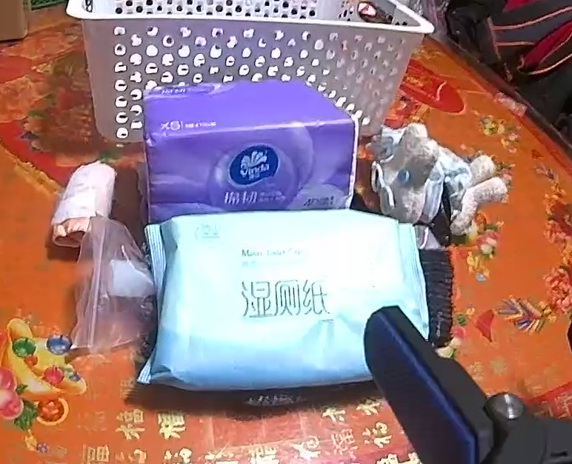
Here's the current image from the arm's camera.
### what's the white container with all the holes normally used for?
Storing or carrying small items

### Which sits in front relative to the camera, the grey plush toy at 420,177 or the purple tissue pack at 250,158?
The purple tissue pack.

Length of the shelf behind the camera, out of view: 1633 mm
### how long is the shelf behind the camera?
The shelf behind the camera is 1633 mm long.

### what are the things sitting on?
An orange patterned tablecloth or sheet

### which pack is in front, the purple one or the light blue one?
The light blue pack is in front of the purple one.

